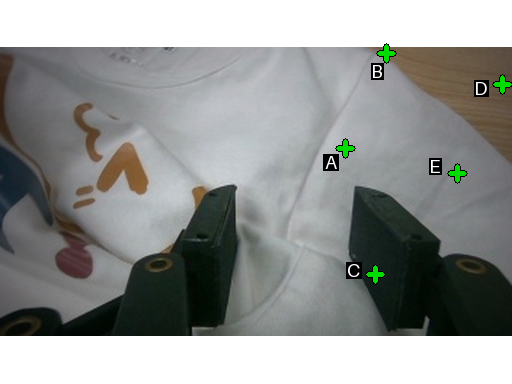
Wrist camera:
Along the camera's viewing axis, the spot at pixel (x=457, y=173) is 10 cm out.
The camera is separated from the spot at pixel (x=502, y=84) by 13 cm.
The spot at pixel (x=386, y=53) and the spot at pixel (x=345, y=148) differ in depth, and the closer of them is the spot at pixel (x=345, y=148).
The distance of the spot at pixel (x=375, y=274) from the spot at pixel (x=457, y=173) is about 5 cm.
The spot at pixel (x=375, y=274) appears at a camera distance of 8 cm.
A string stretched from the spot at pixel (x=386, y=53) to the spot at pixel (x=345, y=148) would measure 7 cm.
